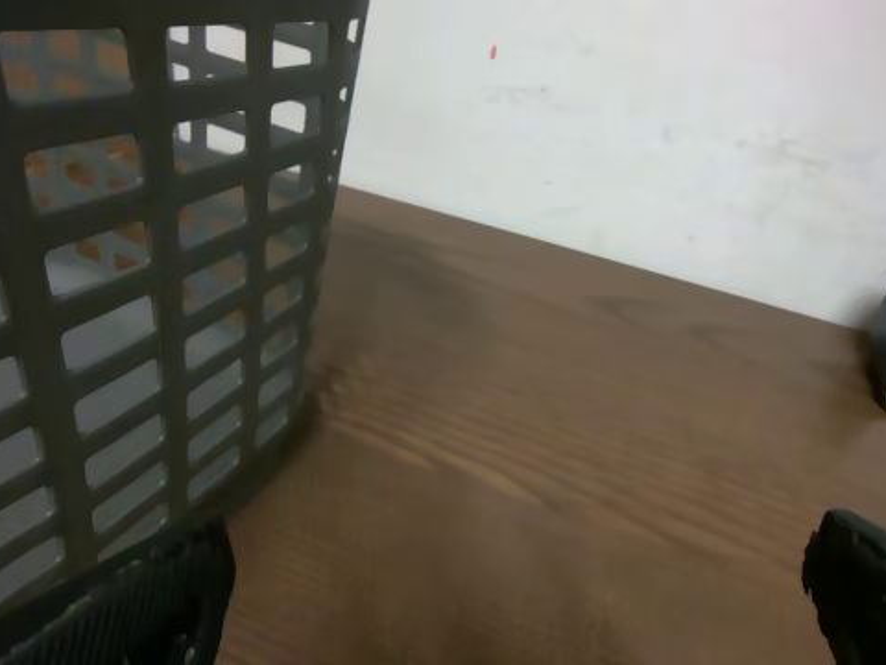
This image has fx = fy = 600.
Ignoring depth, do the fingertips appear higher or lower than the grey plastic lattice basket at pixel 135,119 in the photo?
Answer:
lower
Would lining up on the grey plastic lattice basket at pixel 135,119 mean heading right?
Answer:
no
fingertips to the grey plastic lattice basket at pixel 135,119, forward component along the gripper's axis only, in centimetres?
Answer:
7.3 cm
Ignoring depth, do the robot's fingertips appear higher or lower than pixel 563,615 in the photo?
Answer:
higher
